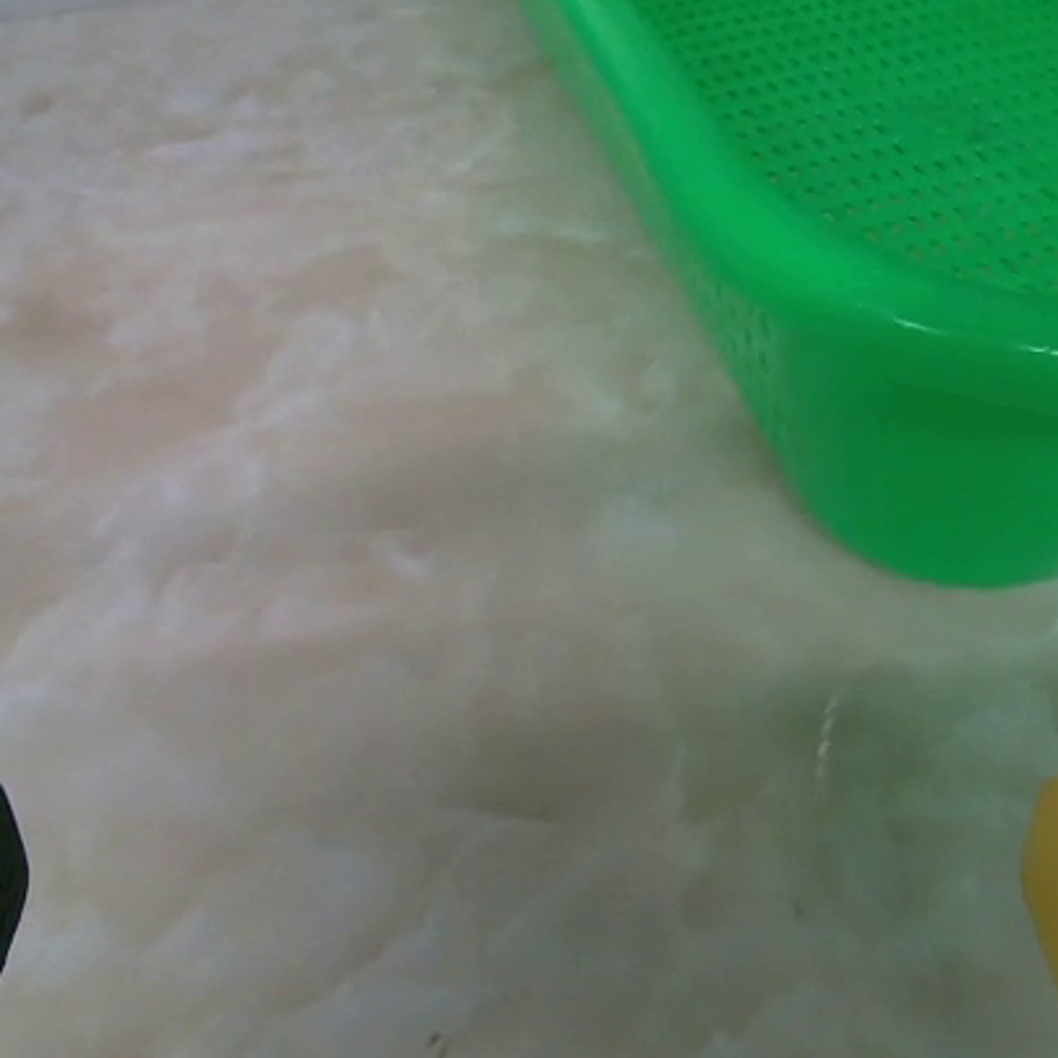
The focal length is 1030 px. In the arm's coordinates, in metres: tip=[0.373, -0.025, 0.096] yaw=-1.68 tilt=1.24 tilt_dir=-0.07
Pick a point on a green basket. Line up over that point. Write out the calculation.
Green basket: at (968, 95)
Spot straight below the gripper: below the picture
Offset right in the picture ~ 0.136 m
Offset up in the picture ~ 0.266 m
Picture right, in the arm's axes = (cos(yaw), sin(yaw)) = (cos(-1.68), sin(-1.68)) = (-0.109, -0.994)
Picture up, in the arm's axes = (-sin(yaw), cos(yaw)) = (0.994, -0.109)
Move = offset right * picture right + offset up * picture up = 0.136 * (-0.109, -0.994) + 0.266 * (0.994, -0.109) = (0.250, -0.164) m
Target = tip + move = (0.373, -0.025) + (0.250, -0.164) = (0.623, -0.189) m
Distance to move = sqrt(0.250**2 + (-0.164)**2) = 0.299 m
Lined up to begin with (within 0.02 m)? 0.299 >= 0.02, so no
